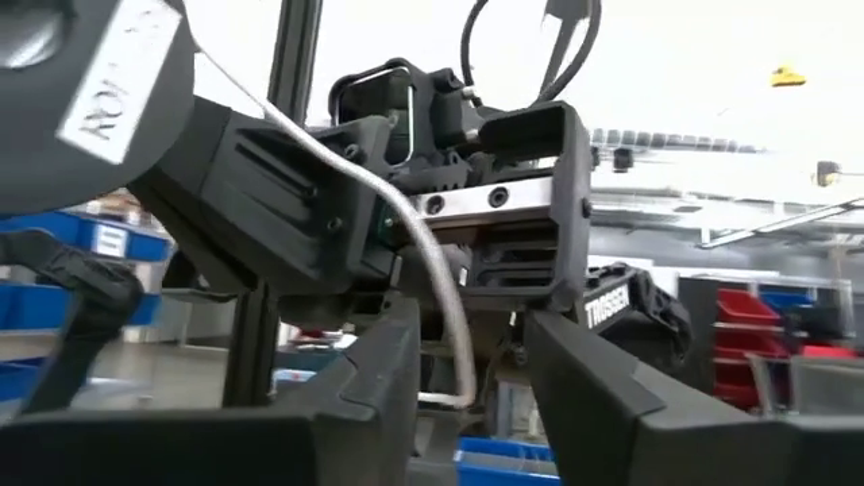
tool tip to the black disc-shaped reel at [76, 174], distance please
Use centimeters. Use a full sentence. The black disc-shaped reel at [76, 174] sits 9 centimeters from the gripper's fingertips.
